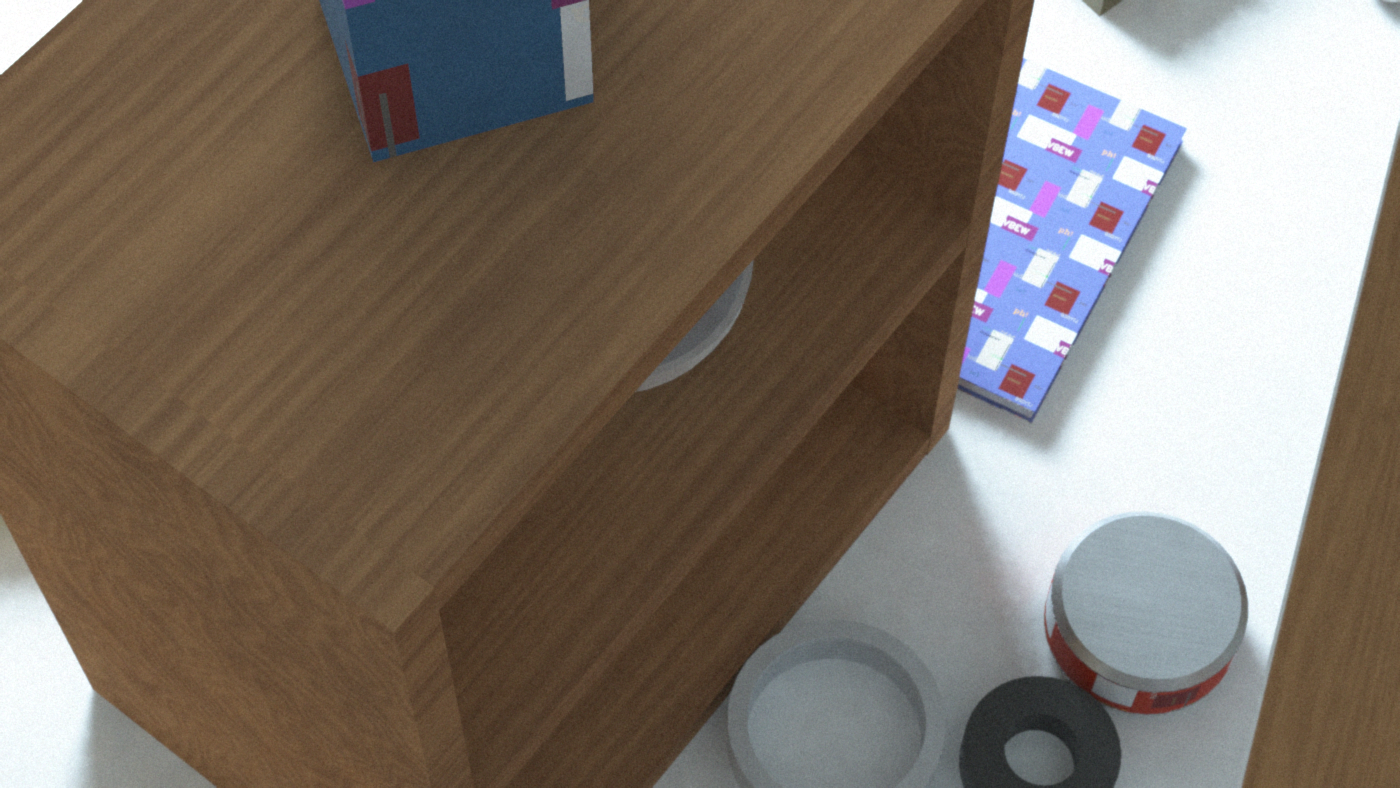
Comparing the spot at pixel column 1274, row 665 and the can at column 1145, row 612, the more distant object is the spot at pixel column 1274, row 665.
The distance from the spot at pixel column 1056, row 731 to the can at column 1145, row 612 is 64 mm.
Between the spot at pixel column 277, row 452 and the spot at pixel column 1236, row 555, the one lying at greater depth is the spot at pixel column 1236, row 555.
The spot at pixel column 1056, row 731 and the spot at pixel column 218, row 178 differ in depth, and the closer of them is the spot at pixel column 218, row 178.
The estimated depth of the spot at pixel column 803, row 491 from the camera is 1156 mm.
